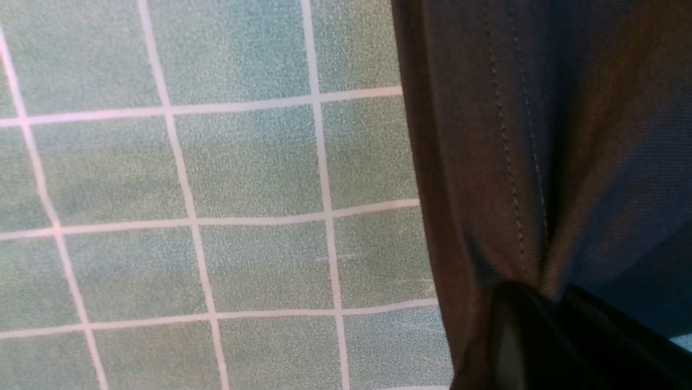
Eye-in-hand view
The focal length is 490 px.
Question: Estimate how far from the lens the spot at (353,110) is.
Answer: 16.0 cm

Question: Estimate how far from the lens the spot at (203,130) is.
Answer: 16.0 cm

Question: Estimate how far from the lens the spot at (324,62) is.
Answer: 15.5 cm

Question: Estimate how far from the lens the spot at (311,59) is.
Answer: 15.5 cm

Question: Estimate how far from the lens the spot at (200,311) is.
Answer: 18.3 cm

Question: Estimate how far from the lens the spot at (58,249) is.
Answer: 17.3 cm

